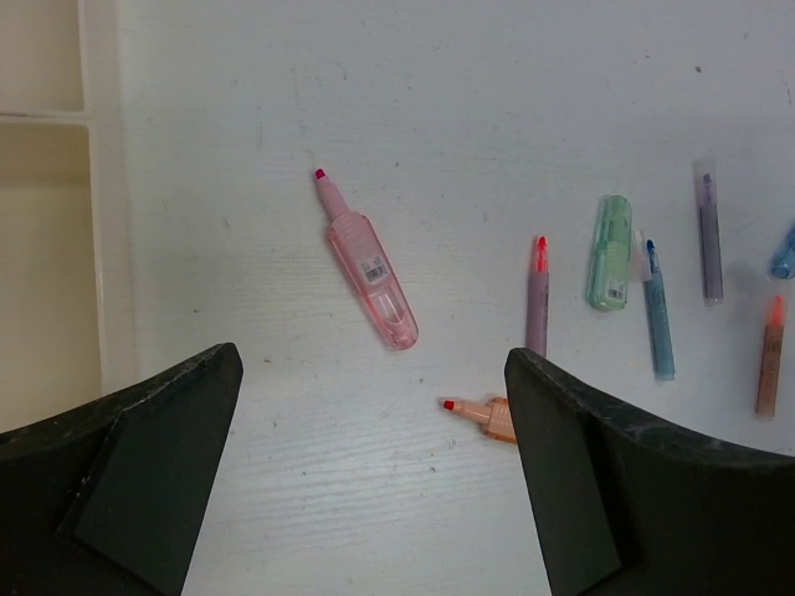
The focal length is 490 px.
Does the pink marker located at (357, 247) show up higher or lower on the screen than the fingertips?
higher
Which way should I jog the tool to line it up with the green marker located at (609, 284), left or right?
right
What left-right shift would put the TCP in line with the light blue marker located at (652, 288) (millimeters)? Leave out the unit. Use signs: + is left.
-203
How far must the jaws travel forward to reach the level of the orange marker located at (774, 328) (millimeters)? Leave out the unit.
159
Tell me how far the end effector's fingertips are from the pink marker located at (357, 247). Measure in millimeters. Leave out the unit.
146
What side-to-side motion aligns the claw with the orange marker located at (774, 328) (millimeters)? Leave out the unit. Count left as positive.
-327
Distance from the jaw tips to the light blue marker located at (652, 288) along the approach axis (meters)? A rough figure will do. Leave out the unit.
0.16
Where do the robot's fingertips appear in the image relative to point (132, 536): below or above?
above
